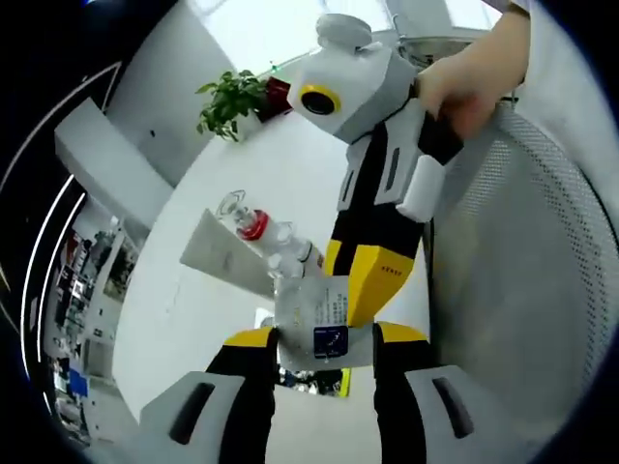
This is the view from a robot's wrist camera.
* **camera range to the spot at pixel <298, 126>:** 68.0 centimetres.
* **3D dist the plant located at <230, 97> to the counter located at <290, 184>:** 58.6 centimetres.
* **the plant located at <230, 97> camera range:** 68.4 centimetres.
